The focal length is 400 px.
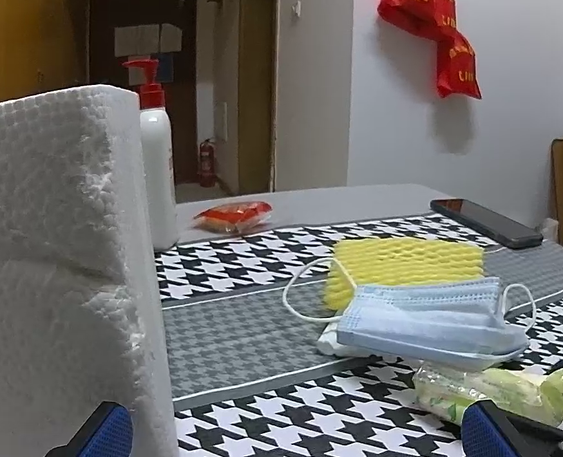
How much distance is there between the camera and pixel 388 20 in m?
1.31

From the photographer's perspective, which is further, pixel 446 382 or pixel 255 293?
pixel 255 293

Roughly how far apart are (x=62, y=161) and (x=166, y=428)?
3.96 inches

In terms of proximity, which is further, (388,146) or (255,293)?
(388,146)

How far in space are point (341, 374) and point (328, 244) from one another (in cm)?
21.2

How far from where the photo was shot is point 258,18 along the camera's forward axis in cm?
255.2

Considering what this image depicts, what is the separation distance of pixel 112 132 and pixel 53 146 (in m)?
0.02

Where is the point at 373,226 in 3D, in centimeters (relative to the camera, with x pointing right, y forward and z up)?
(11.2, 47.9, 0.4)

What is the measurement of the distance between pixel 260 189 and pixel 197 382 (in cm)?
277.6

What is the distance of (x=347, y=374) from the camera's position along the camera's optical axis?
22.5 cm

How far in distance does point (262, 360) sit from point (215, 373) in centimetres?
3.1

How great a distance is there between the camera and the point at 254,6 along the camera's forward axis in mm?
2524

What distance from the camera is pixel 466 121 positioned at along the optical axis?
1.60 m

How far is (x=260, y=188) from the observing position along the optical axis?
9.711 ft

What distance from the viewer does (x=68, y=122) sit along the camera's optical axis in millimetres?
76

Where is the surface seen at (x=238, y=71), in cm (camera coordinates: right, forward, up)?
(-31.4, 273.4, 115.3)

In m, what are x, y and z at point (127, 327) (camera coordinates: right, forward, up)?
(-0.044, 0.103, -0.027)

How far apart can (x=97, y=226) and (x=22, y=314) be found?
31 mm

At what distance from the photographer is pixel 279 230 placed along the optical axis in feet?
1.51

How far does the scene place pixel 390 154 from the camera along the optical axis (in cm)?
152.9

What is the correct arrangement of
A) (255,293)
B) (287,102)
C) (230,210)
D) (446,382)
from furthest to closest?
(287,102)
(230,210)
(255,293)
(446,382)

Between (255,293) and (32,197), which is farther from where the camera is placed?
(255,293)

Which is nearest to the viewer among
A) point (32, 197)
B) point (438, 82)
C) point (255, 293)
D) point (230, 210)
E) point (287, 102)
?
point (32, 197)
